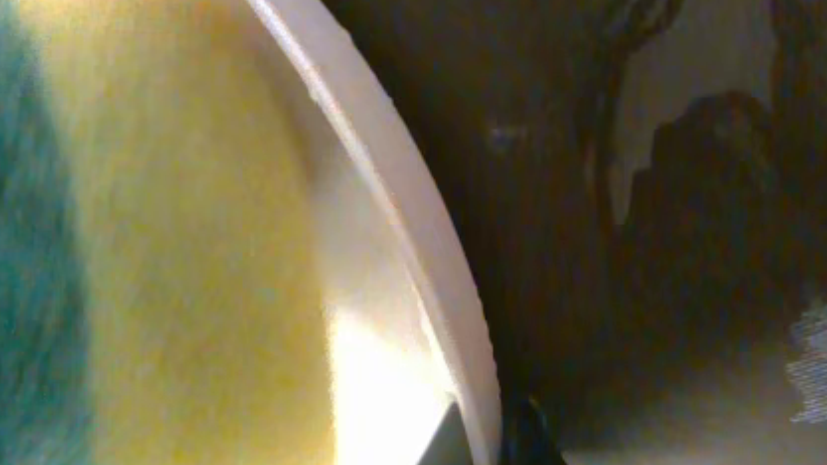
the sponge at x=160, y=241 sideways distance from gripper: 65 mm left
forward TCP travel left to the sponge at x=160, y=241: 39 mm
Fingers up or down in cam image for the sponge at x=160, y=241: up
